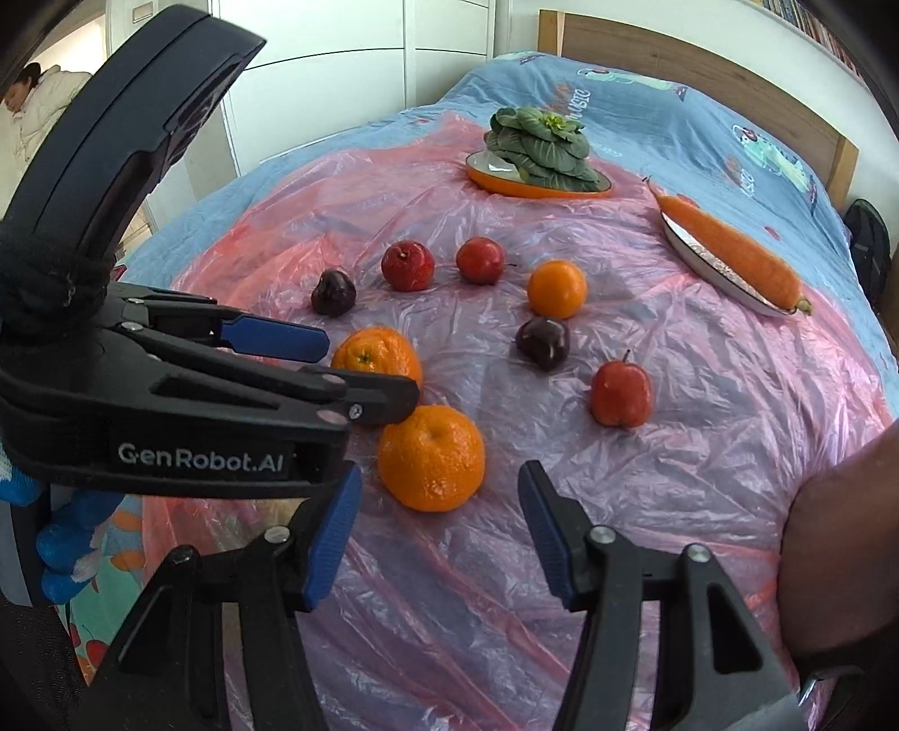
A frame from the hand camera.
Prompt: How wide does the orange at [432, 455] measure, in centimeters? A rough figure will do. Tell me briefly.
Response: The orange at [432, 455] has a width of 4 centimeters.

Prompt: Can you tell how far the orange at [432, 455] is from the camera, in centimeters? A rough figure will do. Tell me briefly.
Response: The orange at [432, 455] has a depth from the camera of 13 centimeters.

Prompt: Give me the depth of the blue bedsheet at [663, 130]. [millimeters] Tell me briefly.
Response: The estimated depth of the blue bedsheet at [663, 130] from the camera is 589 millimeters.

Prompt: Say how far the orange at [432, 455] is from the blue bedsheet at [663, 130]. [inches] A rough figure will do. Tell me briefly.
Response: The 3D distance between the orange at [432, 455] and the blue bedsheet at [663, 130] comes to 40 inches.

